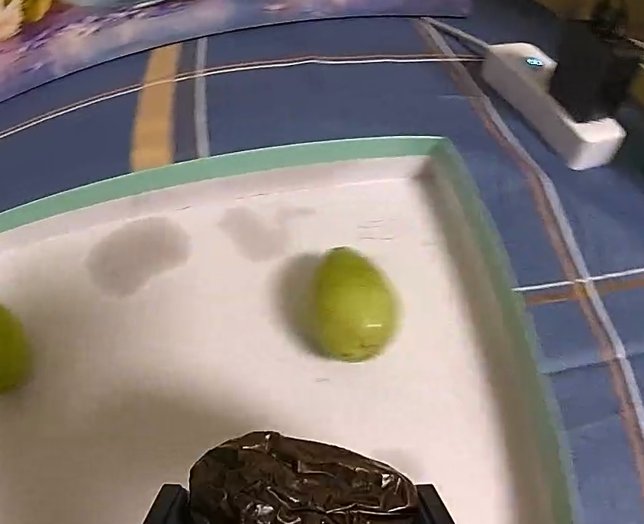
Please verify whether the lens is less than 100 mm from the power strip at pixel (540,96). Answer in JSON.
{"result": false}
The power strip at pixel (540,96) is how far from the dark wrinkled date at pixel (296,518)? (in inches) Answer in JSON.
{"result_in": 12.5}
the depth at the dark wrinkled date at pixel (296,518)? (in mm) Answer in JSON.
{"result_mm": 87}
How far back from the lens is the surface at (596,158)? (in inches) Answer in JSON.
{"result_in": 11.4}
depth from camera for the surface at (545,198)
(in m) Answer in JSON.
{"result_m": 0.265}
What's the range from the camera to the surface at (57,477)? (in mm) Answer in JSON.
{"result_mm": 175}
